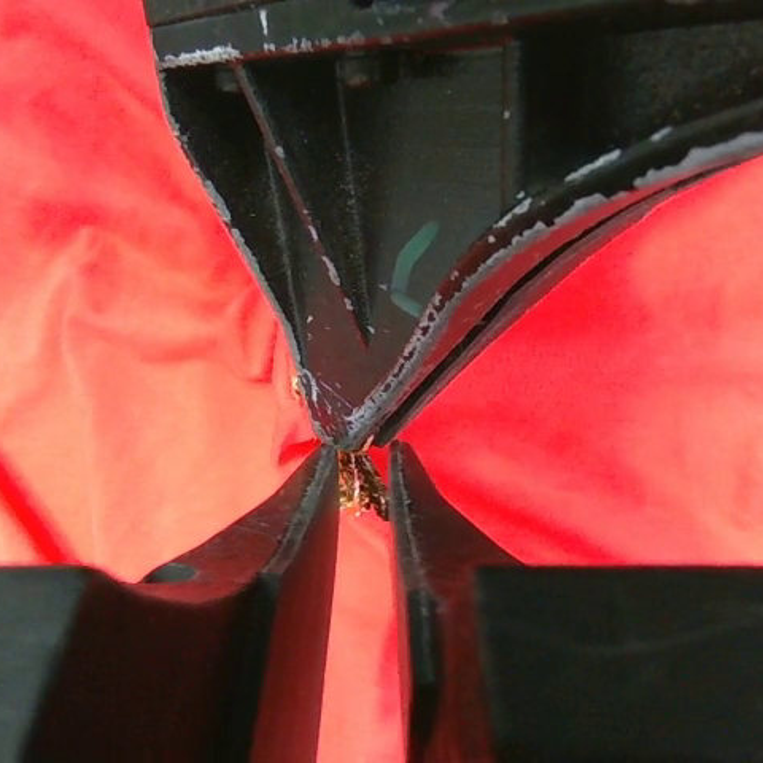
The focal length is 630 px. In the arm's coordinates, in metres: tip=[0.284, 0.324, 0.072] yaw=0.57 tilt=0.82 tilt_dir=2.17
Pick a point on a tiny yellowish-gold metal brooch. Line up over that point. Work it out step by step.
Tiny yellowish-gold metal brooch: pixel (361, 480)
Spot straight below the gripper: (362, 455)
Offset right in the picture ≈ 0.000 m
Offset up in the picture ≈ -0.005 m
Picture right, in the arm's axes = (cos(yaw), sin(yaw)) = (cos(0.57), sin(0.57)) = (0.842, 0.540)
Picture up, in the arm's axes = (-sin(yaw), cos(yaw)) = (-0.540, 0.842)
Move = offset right × picture right + offset up × picture up = 0.000 × (0.842, 0.540) + (-0.005) × (-0.540, 0.842) = (0.003, -0.004) m
Target = tip + move = (0.284, 0.324) + (0.003, -0.004) = (0.287, 0.320) m
Distance to move = √(0.003² + (-0.004)²) = 0.005 m
Lined up before moving (within 0.02 m)? 0.005 < 0.02, so yes
